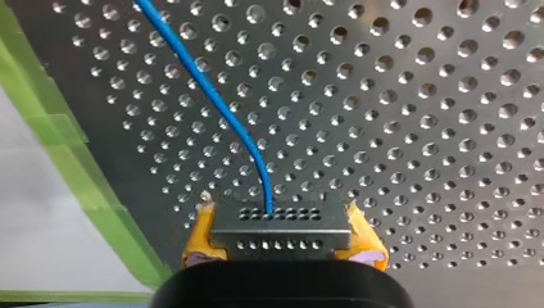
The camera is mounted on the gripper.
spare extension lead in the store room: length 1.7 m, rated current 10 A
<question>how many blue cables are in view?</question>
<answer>Just one</answer>
<question>Taking depth into account, what's the distance between pixel (231, 103) and the spot at (417, 128)? A rough figure will do. Tell me briefly.</question>
<answer>0.11 metres</answer>
<question>What depth does the camera see the spot at (417, 128) at? A rough figure will do. Tell me briefly.</question>
<answer>Close to 0.23 metres.</answer>
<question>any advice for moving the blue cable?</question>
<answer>Pull gently, don't kink it</answer>
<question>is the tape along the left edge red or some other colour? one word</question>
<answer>Green</answer>
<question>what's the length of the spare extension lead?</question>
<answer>The spare extension lead is 1.7 m long.</answer>
